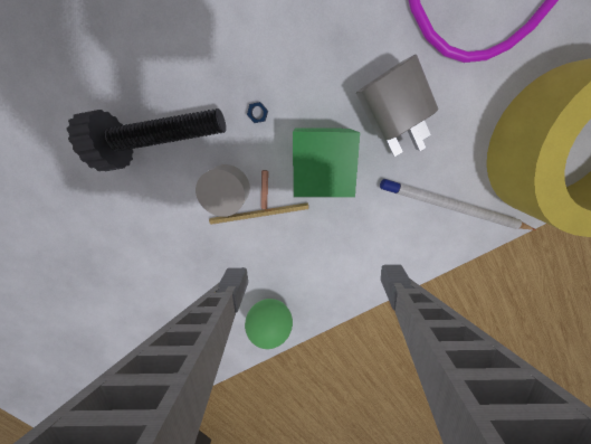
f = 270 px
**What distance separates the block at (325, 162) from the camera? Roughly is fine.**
167 mm.

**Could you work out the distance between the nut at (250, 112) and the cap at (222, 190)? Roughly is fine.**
59 mm.

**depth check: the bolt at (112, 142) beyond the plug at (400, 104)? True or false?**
True.

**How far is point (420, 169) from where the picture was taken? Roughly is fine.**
206 mm.

